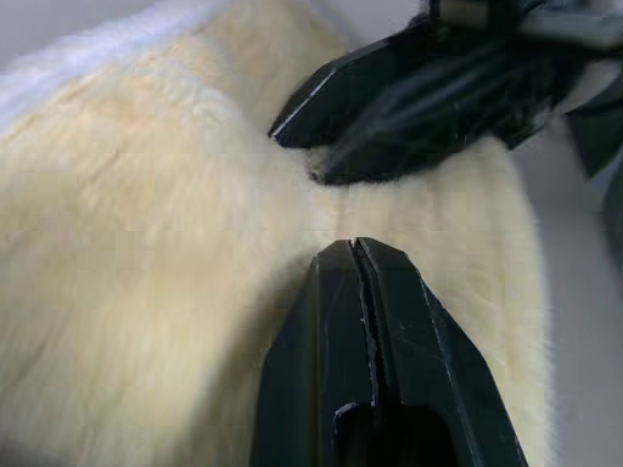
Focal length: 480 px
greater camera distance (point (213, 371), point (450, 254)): Point (450, 254).
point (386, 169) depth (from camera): 131 millimeters.
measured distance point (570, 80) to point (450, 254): 76 millimeters.
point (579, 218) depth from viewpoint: 196 millimeters.
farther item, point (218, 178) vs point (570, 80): Point (570, 80).
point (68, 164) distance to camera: 80 millimeters.
